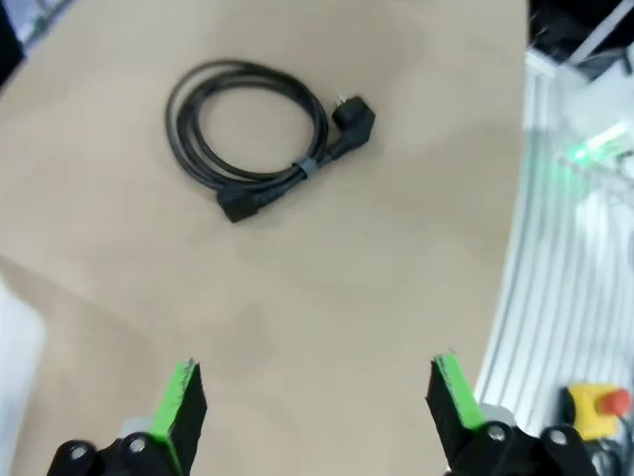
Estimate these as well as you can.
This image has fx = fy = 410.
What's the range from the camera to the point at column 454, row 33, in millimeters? Depth: 459 millimeters.
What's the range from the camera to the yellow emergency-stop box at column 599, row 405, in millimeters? Depth: 418 millimeters.
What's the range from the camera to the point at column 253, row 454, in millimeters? Depth: 296 millimeters.
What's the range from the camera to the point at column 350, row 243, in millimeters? Depth: 357 millimeters.
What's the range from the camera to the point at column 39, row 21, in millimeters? Depth: 1438 millimeters.
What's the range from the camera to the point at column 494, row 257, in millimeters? Depth: 372 millimeters.
